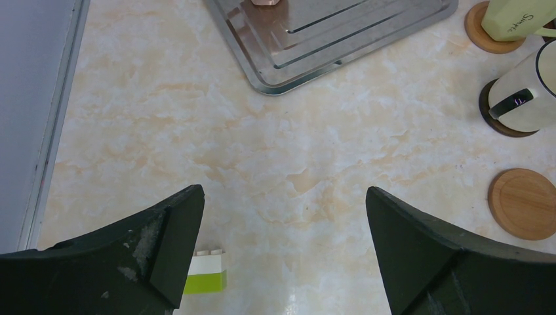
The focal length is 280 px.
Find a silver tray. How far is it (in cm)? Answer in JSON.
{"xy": [296, 39], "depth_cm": 41.7}
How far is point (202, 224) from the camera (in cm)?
34.9
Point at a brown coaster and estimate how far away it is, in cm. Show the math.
Location: (522, 191)
Edges: (521, 168), (521, 238)
Size in pixels = 238 − 168 = 70 px
Real size ≈ 8.9 cm
Distance from the camera = focal length × real size / size in pixels = 280 × 8.9 / 70 = 35.6 cm
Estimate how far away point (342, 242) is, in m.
0.346
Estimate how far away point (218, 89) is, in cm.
39.7
